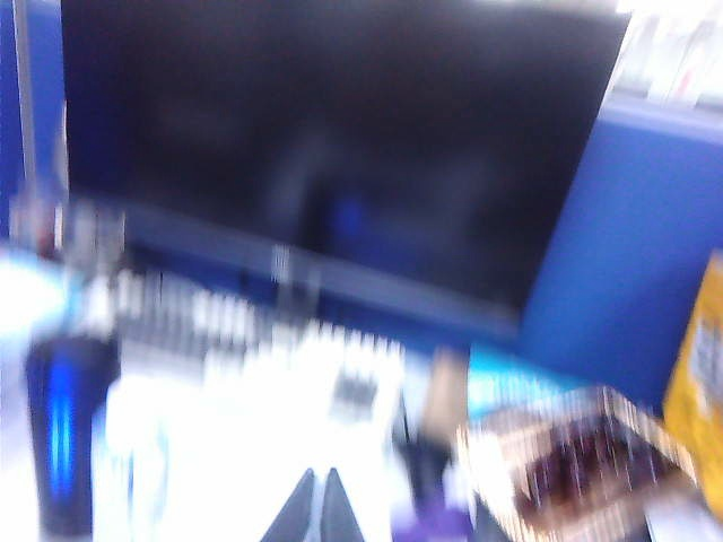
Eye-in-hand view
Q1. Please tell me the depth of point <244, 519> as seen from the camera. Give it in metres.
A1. 0.505 metres

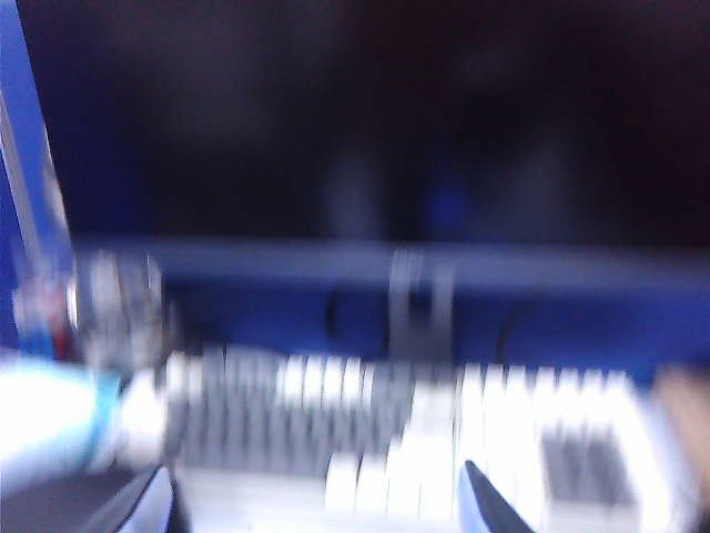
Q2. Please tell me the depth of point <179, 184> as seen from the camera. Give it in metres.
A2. 0.421 metres

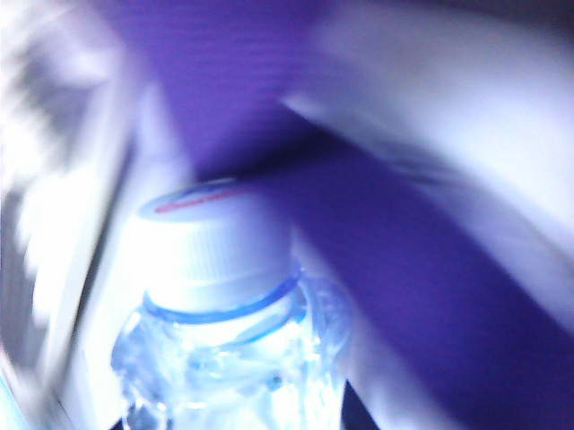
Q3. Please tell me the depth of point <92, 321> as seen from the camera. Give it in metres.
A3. 0.344 metres

